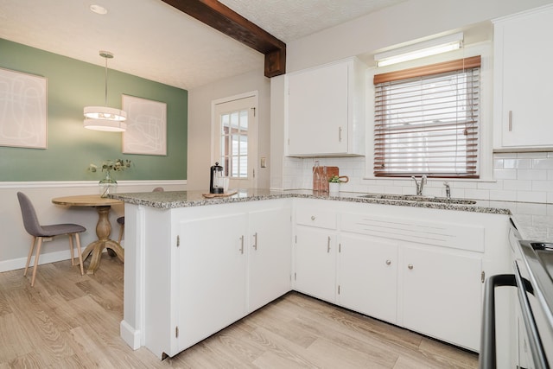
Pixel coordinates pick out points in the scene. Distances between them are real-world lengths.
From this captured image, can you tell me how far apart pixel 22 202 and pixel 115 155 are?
4.38 feet

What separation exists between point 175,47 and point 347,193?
2500 mm

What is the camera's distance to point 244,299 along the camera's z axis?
2109mm

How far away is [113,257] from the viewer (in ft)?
12.5

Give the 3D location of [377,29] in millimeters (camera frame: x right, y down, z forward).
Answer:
(862, -1324, 2434)

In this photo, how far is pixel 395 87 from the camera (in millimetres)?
2650

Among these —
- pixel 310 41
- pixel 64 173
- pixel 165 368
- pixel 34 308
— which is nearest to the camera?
pixel 165 368

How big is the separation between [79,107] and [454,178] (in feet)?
14.2

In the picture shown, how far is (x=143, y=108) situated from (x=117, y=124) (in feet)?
3.73

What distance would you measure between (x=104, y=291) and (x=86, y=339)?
845 mm

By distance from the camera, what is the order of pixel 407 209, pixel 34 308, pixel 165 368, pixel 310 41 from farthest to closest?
pixel 310 41 → pixel 34 308 → pixel 407 209 → pixel 165 368

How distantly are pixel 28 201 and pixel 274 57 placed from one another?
9.49 ft

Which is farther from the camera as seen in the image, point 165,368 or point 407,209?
point 407,209

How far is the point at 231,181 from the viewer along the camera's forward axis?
13.7 feet

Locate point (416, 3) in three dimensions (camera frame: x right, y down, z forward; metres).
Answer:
(1.11, -1.43, 2.24)

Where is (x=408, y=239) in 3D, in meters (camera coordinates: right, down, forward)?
(0.91, 0.38, 1.97)

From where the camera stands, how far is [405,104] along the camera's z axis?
2613 millimetres

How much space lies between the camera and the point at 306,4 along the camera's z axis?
2371 millimetres

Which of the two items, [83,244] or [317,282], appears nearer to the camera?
[317,282]

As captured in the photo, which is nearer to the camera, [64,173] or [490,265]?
[490,265]

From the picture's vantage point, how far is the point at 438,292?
1.85m

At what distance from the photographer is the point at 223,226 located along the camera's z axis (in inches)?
75.6

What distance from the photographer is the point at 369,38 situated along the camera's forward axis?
97.4 inches
